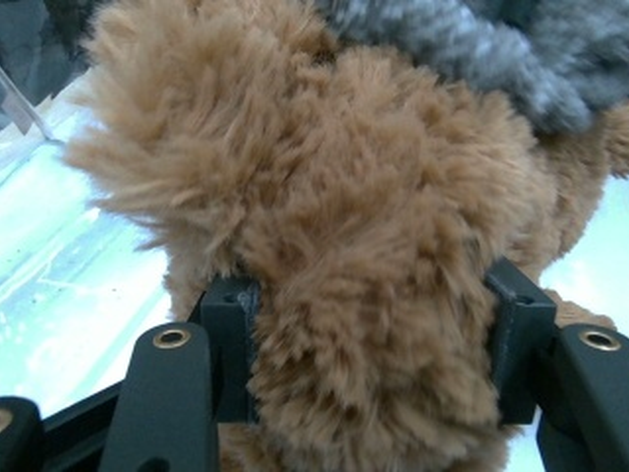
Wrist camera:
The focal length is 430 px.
The spot at pixel (449, 130) lies at a distance from the brown toy at pixel (337, 244) of about 3.3 cm.
The z-distance from the camera to the brown toy at pixel (337, 244) is 7.9 cm.
Out of the spot at pixel (57, 120) and the spot at pixel (215, 343), the one further from the camera is the spot at pixel (57, 120).
From the look of it, the spot at pixel (264, 258) is 8.0 cm from the camera.
The photo places the spot at pixel (240, 325) at a depth of 7.5 cm.
